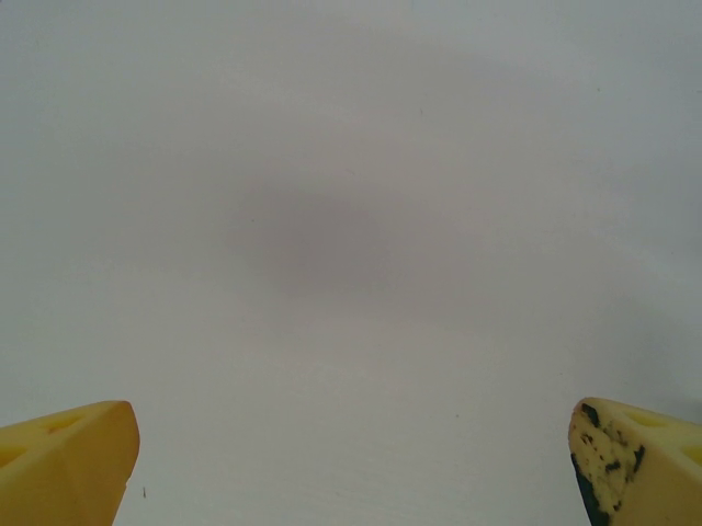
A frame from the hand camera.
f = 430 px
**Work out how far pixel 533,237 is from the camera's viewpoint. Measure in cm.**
26.4 centimetres

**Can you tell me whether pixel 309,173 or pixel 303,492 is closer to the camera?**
pixel 303,492

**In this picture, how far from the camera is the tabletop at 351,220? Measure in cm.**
25.5 centimetres

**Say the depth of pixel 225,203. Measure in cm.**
25.0 centimetres

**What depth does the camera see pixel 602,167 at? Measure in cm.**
28.4 centimetres

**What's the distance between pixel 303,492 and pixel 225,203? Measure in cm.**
16.1 centimetres

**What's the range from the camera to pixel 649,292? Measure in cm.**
26.0 centimetres

